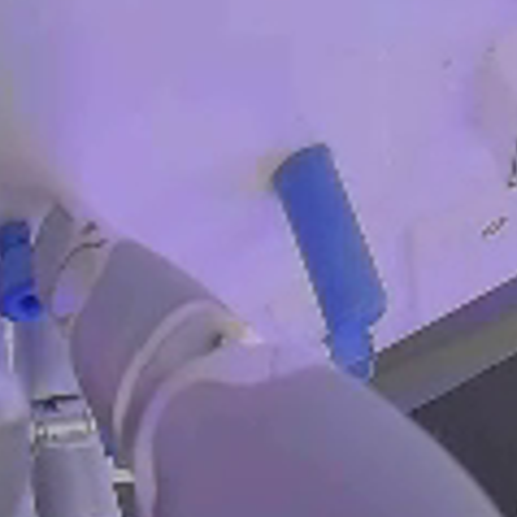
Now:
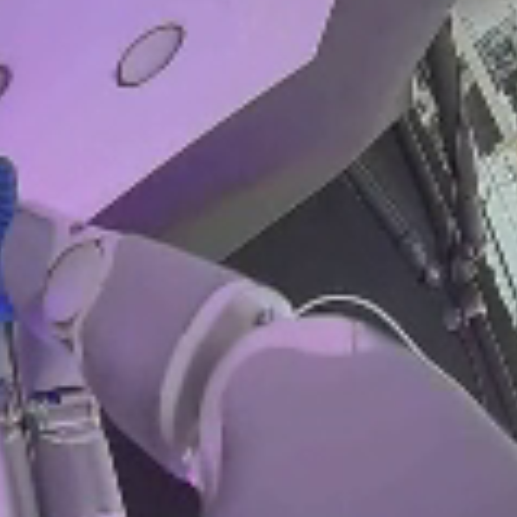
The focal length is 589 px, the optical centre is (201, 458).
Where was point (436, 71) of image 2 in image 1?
out of view
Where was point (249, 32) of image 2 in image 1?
out of view
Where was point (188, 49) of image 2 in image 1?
out of view
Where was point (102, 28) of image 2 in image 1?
out of view
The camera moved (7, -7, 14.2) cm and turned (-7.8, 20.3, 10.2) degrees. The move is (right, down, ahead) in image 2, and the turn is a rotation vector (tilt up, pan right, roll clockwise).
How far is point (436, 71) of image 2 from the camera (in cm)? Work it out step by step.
Match in image 1: out of view, so can't triangulate
Depth by eye ≈ 55.5 cm
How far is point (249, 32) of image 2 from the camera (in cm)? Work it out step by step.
Match in image 1: out of view, so can't triangulate
Depth by eye ≈ 18.7 cm
